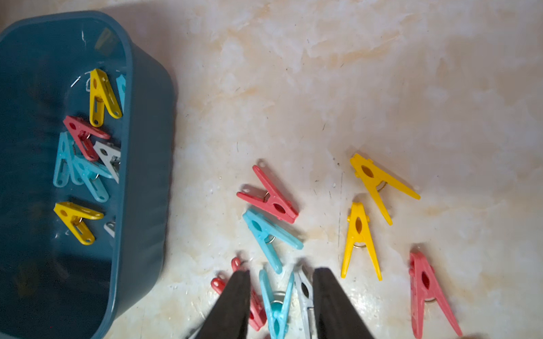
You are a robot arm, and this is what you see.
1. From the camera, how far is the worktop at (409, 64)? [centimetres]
18.1 centimetres
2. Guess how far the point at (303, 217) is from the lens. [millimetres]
200 millimetres
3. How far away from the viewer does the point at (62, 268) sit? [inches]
10.3 inches
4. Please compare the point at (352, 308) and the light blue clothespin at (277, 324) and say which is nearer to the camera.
the point at (352, 308)
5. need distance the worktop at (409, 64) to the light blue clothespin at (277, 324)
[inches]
9.1 inches
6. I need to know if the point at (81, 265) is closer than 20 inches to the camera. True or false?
true
